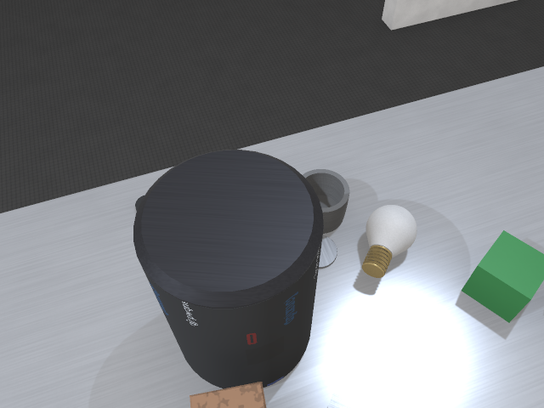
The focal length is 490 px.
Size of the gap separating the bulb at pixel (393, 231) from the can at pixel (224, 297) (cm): 3.6
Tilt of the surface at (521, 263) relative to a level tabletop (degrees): 0
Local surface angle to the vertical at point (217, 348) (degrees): 0
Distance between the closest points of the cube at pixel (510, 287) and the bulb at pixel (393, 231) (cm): 3.6
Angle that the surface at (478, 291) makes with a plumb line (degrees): 0
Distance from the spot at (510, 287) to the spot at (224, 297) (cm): 16.6
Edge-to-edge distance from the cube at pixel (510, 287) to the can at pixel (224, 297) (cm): 9.1
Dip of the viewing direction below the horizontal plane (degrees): 54
